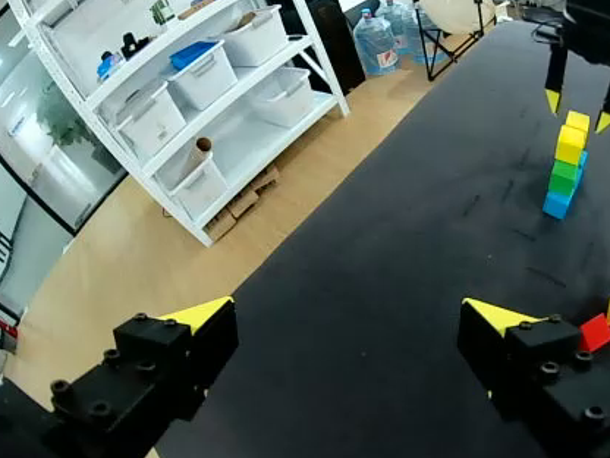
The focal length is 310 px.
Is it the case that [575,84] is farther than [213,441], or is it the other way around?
[575,84]

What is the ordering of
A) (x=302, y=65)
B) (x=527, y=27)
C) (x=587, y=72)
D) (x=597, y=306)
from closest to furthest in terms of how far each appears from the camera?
(x=597, y=306)
(x=587, y=72)
(x=527, y=27)
(x=302, y=65)

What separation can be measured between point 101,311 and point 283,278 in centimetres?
191.5

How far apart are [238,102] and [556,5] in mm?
2892

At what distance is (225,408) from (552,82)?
1.804 feet

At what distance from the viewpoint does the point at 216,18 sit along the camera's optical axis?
1.416m

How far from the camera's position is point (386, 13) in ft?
5.681

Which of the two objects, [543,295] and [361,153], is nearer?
[543,295]

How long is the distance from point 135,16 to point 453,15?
1703 mm

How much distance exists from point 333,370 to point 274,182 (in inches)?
56.96

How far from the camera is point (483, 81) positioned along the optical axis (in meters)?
0.458

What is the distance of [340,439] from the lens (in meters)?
0.261

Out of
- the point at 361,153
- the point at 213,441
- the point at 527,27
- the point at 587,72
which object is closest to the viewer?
the point at 213,441

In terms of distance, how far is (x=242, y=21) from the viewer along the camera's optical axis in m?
1.318

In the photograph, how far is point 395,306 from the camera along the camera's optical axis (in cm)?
32.1

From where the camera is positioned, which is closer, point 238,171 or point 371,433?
point 371,433

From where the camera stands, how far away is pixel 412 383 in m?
0.266

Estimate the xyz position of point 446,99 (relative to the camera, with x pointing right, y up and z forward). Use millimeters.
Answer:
(248, 227, 469)

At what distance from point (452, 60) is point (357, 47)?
2.147ft

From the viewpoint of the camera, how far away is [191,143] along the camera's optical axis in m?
1.391

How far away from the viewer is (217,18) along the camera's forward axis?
142.0 centimetres

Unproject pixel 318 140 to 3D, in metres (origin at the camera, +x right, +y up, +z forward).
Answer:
(0.076, 0.515, 1.746)

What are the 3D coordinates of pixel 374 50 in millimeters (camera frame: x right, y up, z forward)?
(438, 1170, 1753)
